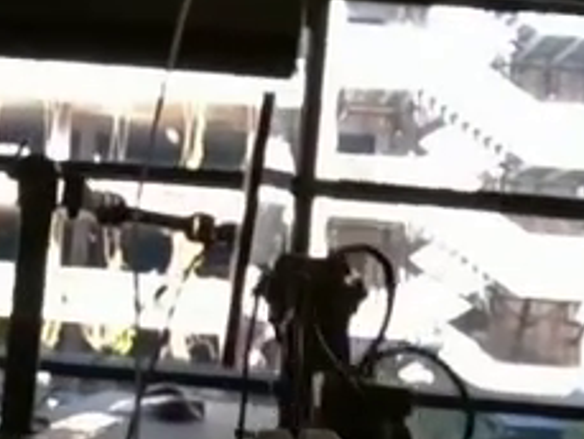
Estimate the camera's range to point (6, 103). Approx. 3.155 meters.
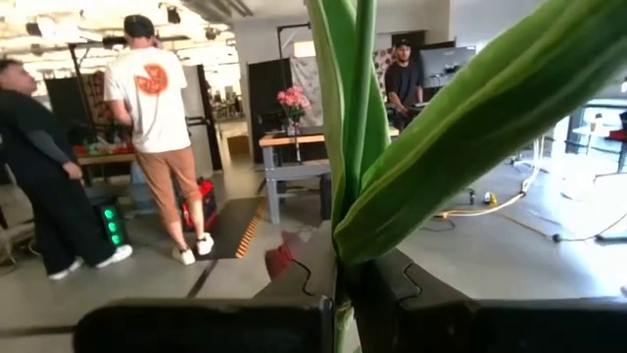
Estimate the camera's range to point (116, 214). Approx. 2.596 meters.
